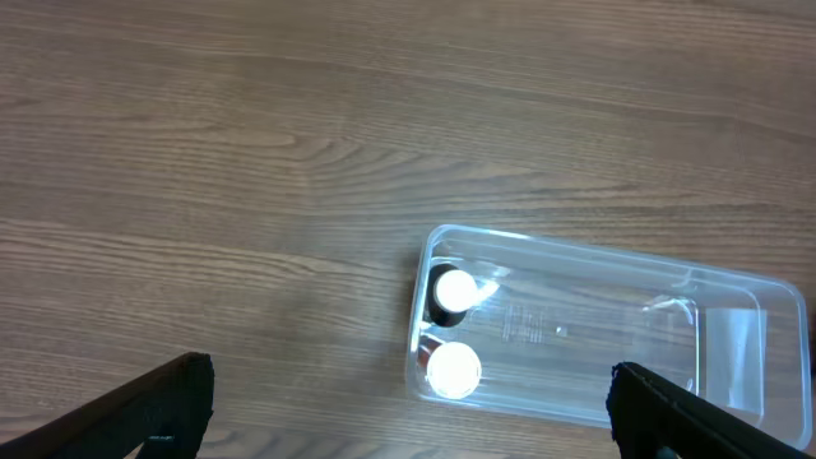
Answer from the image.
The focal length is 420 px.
Q1. Checking: how far is the container at (582,307) from my camera right now (meters)? A rough figure will do. Digits only.
A1. 0.42

Q2. Estimate the white cap at (454,365)'s real width, not how big it looks in the image. (in meters) A rough figure will do. Digits only.
A2. 0.03

Q3. How much distance separates the camera from the white cap at (454,365) (meters)? A rough figure will do. Digits only.
A3. 0.26

Q4. For the log: distance between the white cap at (454,365) and the container at (582,307) (meters)? A rough figure will do. Digits only.
A4. 0.22

